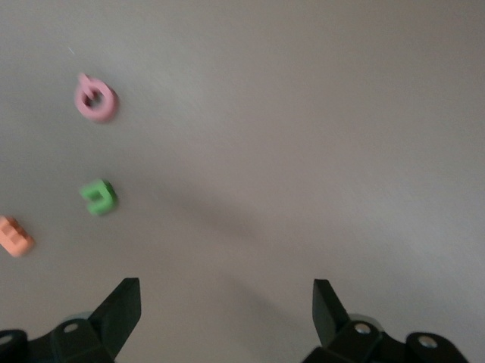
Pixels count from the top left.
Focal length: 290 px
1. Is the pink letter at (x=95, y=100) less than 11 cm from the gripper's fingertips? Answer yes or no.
no
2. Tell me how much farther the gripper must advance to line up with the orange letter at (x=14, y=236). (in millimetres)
roughly 96 mm
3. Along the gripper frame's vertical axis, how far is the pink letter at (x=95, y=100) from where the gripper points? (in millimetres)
up: 128 mm
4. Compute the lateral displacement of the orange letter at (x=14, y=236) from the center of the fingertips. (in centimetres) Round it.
left: 19 cm
